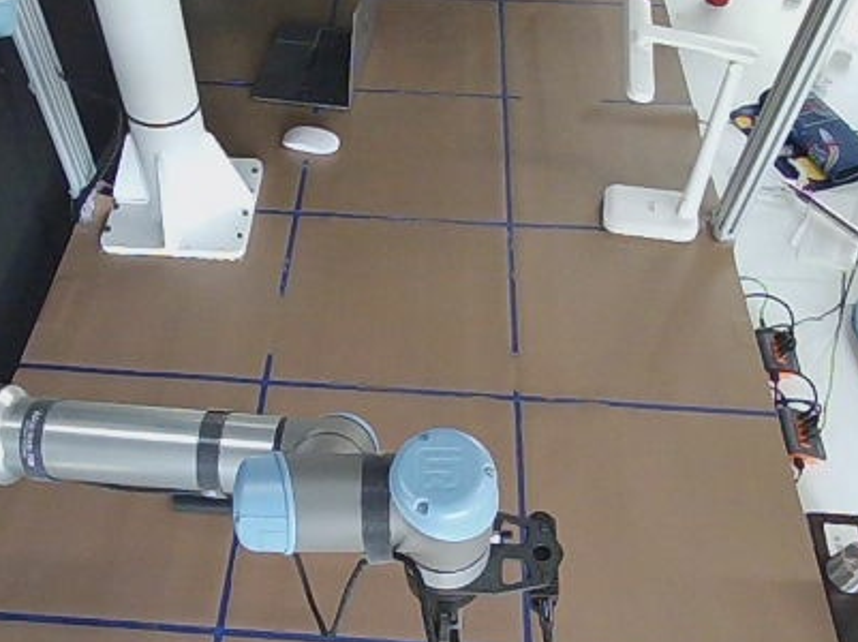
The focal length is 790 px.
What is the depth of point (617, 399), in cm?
124.0
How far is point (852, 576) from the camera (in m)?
1.082
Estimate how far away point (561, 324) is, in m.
1.330
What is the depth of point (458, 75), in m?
1.756
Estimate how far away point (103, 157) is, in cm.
140.2
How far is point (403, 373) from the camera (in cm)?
126.9
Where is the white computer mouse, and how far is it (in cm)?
(309, 140), 157.7 cm
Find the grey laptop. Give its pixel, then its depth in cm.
(311, 67), 174.7 cm
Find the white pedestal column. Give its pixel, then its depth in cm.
(178, 191), 137.8 cm
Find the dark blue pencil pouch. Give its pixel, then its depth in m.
(822, 146), 1.720 m
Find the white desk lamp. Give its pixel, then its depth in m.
(634, 210), 1.456 m
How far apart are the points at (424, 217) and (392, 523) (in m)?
1.022
